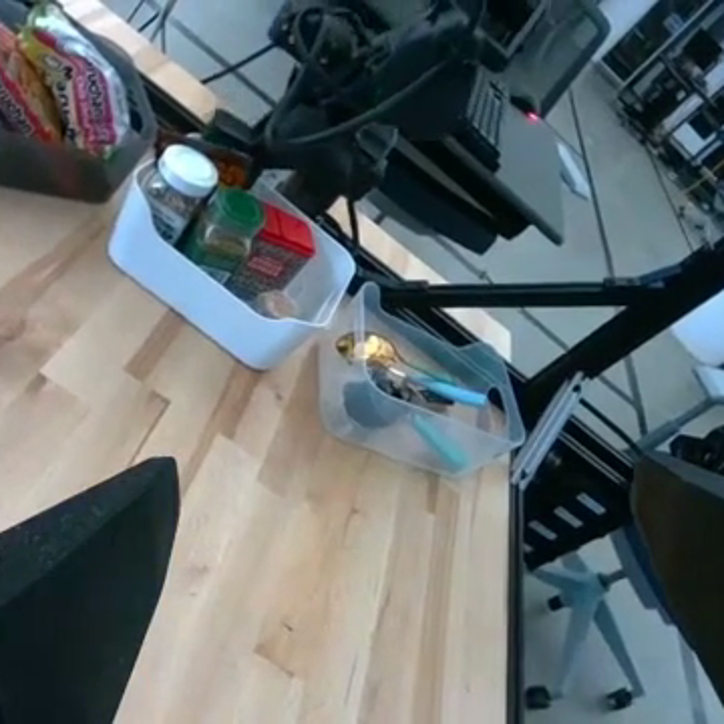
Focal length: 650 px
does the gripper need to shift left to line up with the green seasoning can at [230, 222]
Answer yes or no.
yes
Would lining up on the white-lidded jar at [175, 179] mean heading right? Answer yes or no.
no
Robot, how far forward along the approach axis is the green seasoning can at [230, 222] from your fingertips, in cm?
41.7 cm
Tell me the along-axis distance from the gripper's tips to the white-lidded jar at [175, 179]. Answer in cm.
41.6 cm
